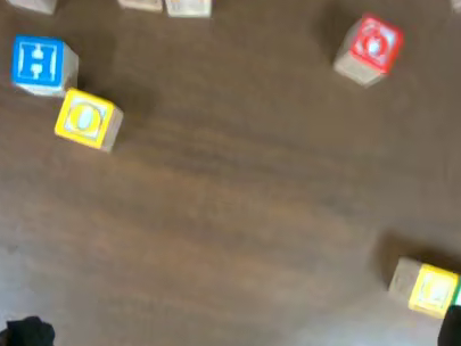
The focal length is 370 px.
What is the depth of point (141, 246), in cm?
27.5
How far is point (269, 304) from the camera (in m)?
0.285
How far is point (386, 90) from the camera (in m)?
0.285
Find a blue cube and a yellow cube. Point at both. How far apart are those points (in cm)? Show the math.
Blue cube: pixel (43, 64), depth ≈ 23.2 cm
Yellow cube: pixel (88, 118), depth ≈ 23.7 cm
Difference in the image plane ≈ 4.3 cm
Depth difference = 23.7 - 23.2 = 0.5 cm
Distance = sqrt(difference in the image plane^2 + depth difference^2) = sqrt(4.3^2 + 0.5^2) = 4.3 cm
